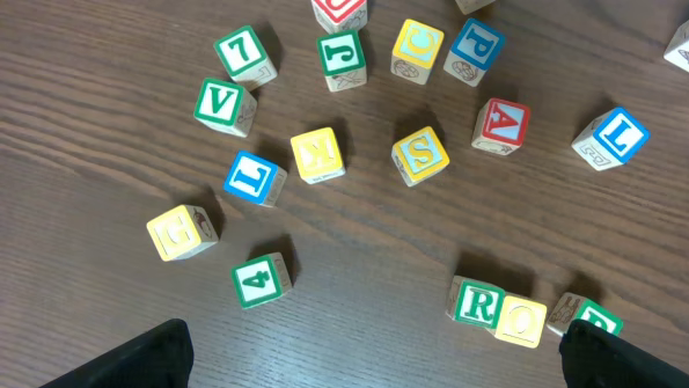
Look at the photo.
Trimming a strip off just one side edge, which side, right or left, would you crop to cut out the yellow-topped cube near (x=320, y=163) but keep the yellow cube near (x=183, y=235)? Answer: right
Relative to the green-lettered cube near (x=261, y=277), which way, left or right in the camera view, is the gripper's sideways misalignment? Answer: right
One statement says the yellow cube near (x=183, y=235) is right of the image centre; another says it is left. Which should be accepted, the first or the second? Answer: the second
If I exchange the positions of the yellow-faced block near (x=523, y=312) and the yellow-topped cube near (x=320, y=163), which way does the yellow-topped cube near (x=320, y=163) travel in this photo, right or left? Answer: right
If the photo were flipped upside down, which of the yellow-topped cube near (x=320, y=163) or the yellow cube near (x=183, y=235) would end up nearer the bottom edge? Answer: the yellow-topped cube
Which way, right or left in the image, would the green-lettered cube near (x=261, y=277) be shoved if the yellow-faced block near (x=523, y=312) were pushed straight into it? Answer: left
